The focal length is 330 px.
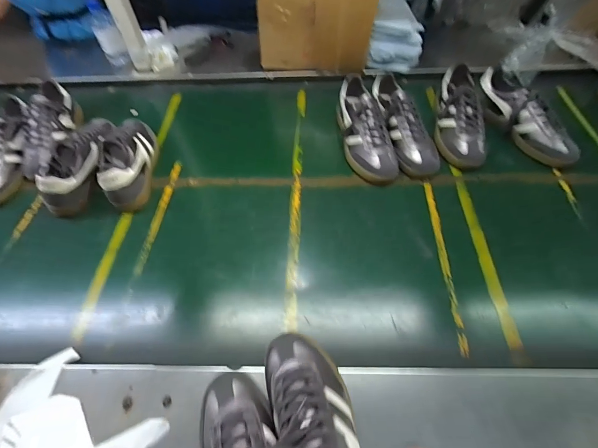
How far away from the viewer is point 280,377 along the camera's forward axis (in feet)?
1.36

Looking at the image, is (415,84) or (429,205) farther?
(415,84)

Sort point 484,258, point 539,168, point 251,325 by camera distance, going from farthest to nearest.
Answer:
point 539,168 → point 484,258 → point 251,325

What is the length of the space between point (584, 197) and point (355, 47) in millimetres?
832

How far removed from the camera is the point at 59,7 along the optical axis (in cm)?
105.6

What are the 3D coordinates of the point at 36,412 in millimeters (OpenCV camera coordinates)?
(-351, 253, 440)

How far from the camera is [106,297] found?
0.58 metres

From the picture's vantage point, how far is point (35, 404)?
45.1cm

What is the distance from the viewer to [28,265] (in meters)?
0.64

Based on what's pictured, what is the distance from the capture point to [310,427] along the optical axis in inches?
13.93

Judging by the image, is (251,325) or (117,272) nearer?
(251,325)

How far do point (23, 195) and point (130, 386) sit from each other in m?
0.56

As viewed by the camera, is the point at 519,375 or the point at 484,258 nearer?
the point at 519,375

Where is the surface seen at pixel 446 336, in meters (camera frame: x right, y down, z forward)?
(0.232, 0.176, 0.516)

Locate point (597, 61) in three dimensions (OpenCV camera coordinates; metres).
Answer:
(0.807, -0.440, 0.888)

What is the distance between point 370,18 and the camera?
2.592 ft

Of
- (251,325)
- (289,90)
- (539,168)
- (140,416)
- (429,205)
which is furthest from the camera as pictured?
(289,90)

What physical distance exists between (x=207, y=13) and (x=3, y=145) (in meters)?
1.43

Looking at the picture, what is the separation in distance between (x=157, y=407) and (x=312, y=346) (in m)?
0.23

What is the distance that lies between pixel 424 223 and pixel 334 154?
435 millimetres

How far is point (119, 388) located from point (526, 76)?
1138 mm

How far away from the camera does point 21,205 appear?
0.73 metres

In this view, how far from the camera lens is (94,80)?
3.144 feet
